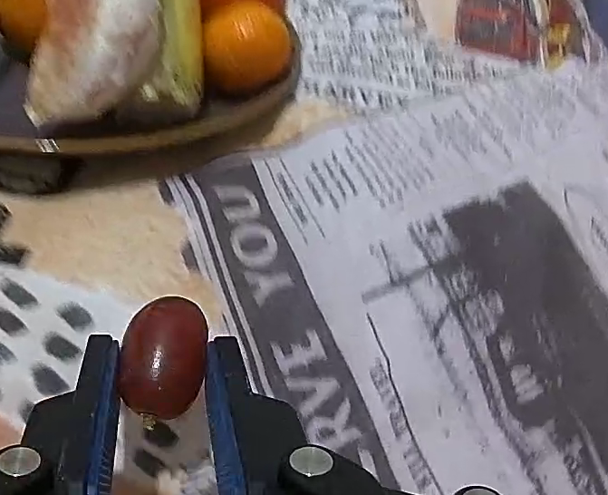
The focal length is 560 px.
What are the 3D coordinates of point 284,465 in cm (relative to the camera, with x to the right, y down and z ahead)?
(-0.2, 3.2, 7.9)

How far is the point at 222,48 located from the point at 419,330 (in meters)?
0.12

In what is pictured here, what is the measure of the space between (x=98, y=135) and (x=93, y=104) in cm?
1.5

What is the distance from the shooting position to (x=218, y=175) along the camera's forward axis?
197mm

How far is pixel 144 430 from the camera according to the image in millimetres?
147

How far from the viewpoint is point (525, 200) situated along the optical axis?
21.7 centimetres

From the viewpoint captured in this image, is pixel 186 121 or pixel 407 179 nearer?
pixel 186 121

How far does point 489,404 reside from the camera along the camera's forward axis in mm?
168

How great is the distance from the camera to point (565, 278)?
0.20 m

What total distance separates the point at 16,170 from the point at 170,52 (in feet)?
0.24

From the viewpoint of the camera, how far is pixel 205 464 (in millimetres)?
145

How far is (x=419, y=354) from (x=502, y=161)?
10.0 centimetres

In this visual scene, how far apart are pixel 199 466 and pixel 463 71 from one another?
0.701 feet

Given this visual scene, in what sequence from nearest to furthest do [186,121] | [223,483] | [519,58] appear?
1. [223,483]
2. [186,121]
3. [519,58]

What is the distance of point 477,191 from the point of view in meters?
0.21

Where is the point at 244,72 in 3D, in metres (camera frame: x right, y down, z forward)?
(-0.021, -0.066, 0.204)

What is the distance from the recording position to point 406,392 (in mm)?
166

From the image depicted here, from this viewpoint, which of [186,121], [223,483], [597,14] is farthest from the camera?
[597,14]

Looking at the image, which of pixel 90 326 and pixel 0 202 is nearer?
pixel 90 326

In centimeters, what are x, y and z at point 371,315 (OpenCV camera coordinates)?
(2.2, 2.2, 17.9)

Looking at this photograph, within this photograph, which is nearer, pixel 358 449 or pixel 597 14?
pixel 358 449

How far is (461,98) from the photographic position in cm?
24.9

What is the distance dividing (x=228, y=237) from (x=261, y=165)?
0.04 metres
